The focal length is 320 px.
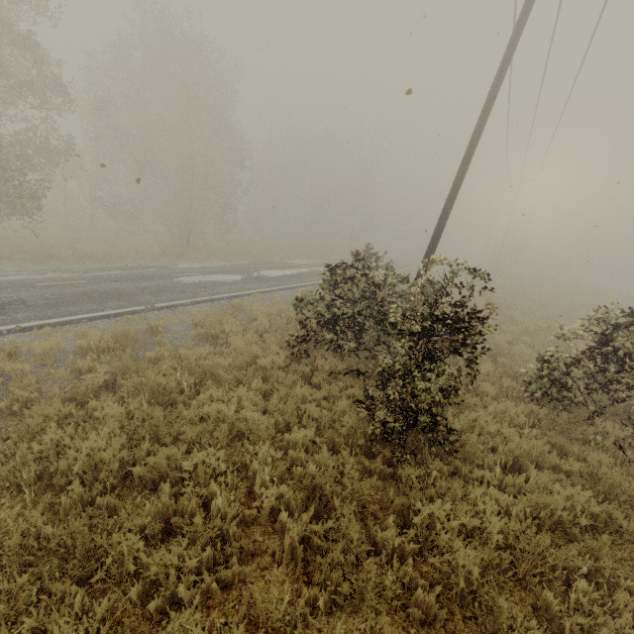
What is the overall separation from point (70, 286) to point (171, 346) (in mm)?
5944

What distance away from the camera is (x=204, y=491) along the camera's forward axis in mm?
4074

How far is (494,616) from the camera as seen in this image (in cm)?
303

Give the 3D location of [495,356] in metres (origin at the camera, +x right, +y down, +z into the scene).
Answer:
(5.71, 1.25, 10.12)

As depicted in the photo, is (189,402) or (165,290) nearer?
(189,402)

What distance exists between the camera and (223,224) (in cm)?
3366

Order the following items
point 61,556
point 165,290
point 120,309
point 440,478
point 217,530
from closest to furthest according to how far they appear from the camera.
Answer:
1. point 61,556
2. point 217,530
3. point 440,478
4. point 120,309
5. point 165,290

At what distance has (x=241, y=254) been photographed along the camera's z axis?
84.7ft

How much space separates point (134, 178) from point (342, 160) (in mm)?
31911

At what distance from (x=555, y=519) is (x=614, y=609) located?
89 centimetres

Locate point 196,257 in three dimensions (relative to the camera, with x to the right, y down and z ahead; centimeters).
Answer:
(-851, -424, 2242)

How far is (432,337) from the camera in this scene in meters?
4.06

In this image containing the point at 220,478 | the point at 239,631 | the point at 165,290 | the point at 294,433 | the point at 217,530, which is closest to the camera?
the point at 239,631

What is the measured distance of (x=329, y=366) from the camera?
7.30 metres

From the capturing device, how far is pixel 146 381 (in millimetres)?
5840

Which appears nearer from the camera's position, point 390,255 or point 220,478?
point 220,478

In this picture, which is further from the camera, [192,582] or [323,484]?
[323,484]

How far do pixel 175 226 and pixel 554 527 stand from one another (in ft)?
85.8

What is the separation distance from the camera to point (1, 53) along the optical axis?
14539 millimetres

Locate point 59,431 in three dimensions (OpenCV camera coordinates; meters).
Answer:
(-3.47, 1.55, 4.28)

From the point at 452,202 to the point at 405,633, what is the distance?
9245 mm
